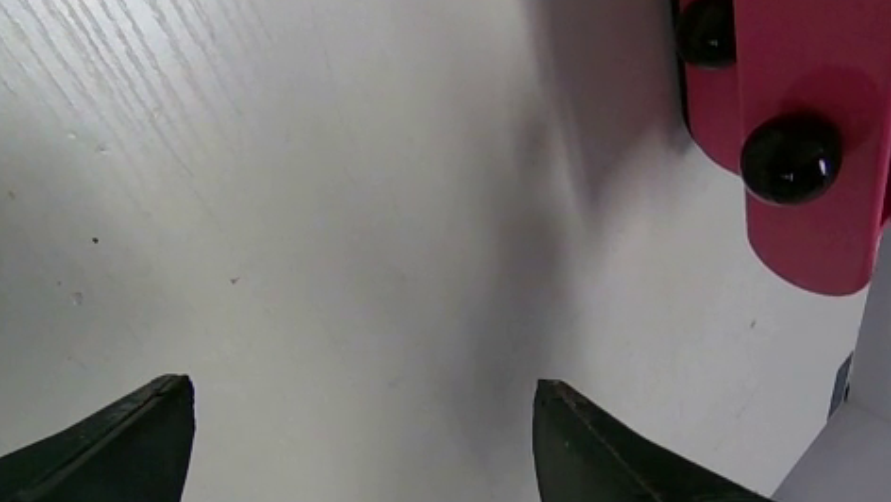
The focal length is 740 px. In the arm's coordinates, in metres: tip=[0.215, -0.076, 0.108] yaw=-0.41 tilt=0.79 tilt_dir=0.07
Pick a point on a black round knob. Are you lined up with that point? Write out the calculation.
Black round knob: pixel (791, 153)
Going straight down, the gripper lands at: (141, 237)
Gap right in the image ≈ 0.174 m
Gap up in the image ≈ 0.011 m
Image right, in the arm's axes = (cos(yaw), sin(yaw)) = (cos(-0.41), sin(-0.41)) = (0.917, -0.399)
Image up, in the arm's axes = (-sin(yaw), cos(yaw)) = (0.399, 0.917)
Move = gap right · image right + gap up · image up = 0.174 · (0.917, -0.399) + 0.011 · (0.399, 0.917) = (0.164, -0.059) m
Target = tip + move = (0.215, -0.076) + (0.164, -0.059) = (0.379, -0.135) m
Distance to move = √(0.164² + (-0.059)²) = 0.174 m
Lined up (within 0.02 m)? 0.174 ≥ 0.02, so no
